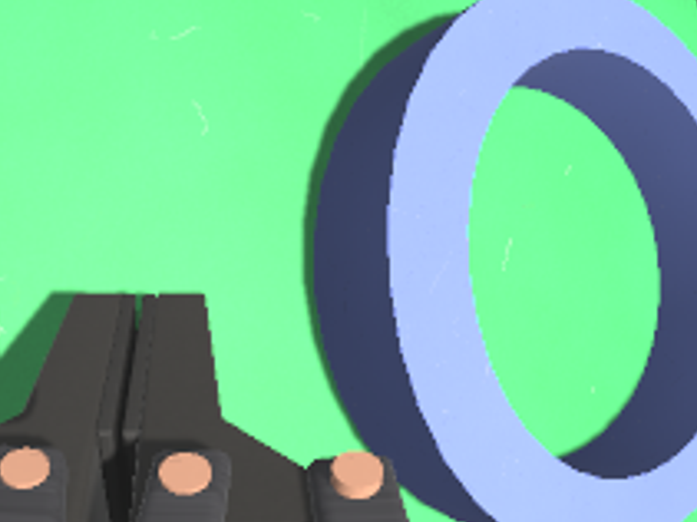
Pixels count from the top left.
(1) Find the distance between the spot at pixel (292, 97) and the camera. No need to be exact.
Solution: Somewhere near 12 cm.
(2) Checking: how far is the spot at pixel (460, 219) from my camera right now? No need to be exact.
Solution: 11 cm from the camera.
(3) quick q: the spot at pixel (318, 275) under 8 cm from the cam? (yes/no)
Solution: no
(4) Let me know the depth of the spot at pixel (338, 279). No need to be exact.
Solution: The depth is 11 cm.
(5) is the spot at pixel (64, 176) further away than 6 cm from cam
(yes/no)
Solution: yes
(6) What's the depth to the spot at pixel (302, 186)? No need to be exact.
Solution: The camera is 12 cm from the spot at pixel (302, 186).
